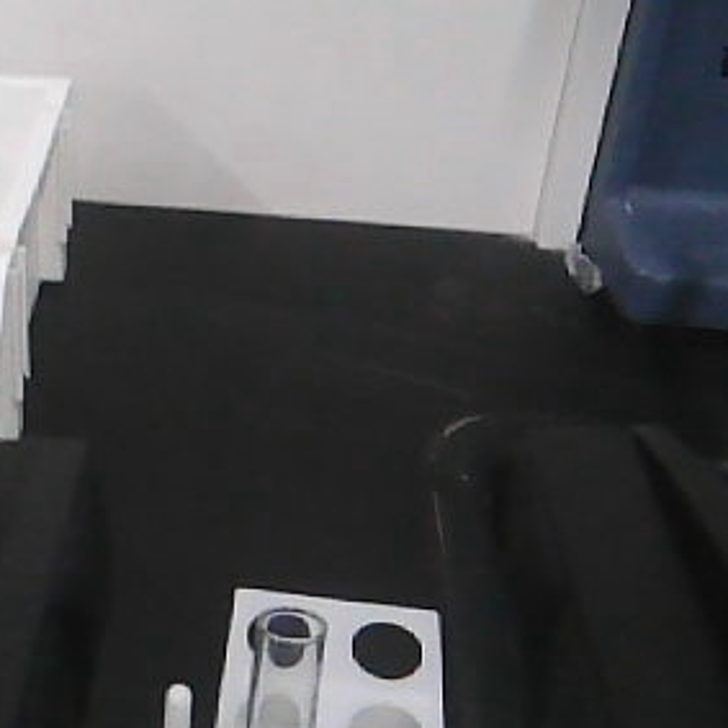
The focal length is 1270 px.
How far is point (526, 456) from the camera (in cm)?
10.8
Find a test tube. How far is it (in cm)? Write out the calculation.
Location: (279, 724)
Edge pixels: (245, 722), (312, 727)
Span in pixels = √((312 − 245)² + (727 − 722)²) = 67 px
Real span ≈ 2.0 cm
Distance = focal length × real span ÷ span in pixels = 1270 × 2.0 ÷ 67 = 37.9 cm
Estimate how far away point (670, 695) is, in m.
0.08
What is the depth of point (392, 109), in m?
0.78
